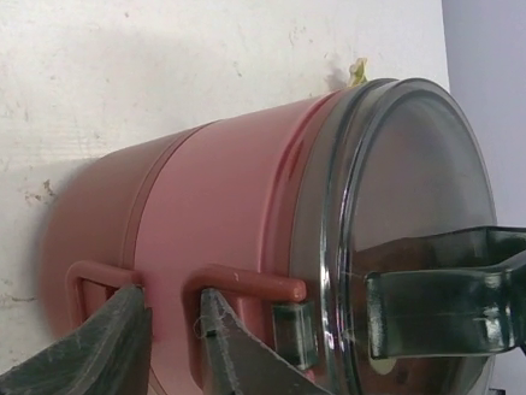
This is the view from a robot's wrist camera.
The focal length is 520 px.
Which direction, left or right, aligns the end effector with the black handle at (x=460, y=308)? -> Right
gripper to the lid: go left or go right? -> Right
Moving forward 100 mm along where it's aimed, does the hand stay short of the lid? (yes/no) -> No
